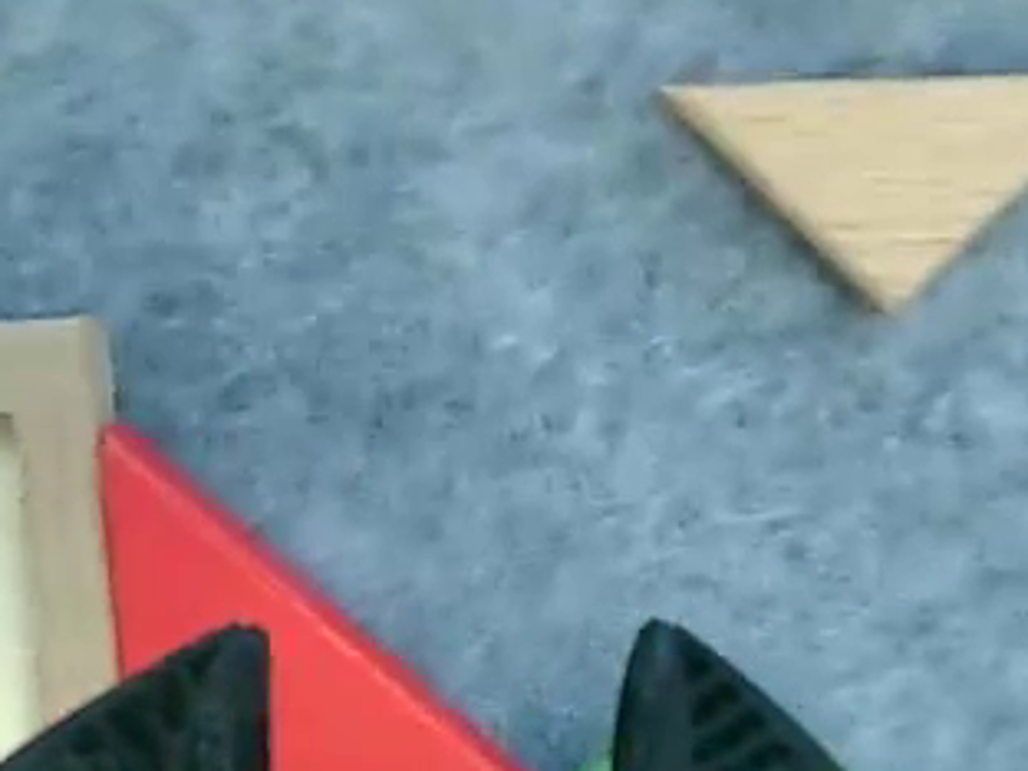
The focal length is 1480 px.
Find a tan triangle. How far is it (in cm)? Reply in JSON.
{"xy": [891, 169], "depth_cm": 15.5}
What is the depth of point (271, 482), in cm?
17.6
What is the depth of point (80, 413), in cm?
17.1
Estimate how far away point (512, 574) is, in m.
0.173
